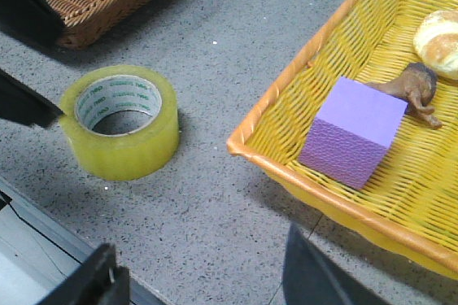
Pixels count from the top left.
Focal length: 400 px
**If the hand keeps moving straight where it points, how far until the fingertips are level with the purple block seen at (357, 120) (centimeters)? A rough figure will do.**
Looks like 21 centimeters.

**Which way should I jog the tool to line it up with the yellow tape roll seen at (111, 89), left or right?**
The yellow tape roll seen at (111, 89)? left.

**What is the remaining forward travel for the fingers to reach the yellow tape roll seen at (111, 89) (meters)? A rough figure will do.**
Still 0.31 meters.

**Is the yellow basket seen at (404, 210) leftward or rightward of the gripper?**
Going by the photo, right.

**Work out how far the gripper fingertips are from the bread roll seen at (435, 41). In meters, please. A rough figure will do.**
About 0.43 meters straight-line.

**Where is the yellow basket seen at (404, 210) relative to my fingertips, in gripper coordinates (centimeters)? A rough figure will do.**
It's 17 centimeters right, 9 centimeters down and 21 centimeters forward in the gripper's frame.

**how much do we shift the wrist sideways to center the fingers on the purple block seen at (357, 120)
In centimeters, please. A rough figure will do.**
Should be 12 centimeters right.

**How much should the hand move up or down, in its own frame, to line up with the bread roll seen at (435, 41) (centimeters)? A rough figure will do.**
The up/down offset of the bread roll seen at (435, 41) from the tool axis, in the end effector's frame, is 4 centimeters up.

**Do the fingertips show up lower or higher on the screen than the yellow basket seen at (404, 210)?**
In the picture, the fingertips appear lower than the yellow basket seen at (404, 210).

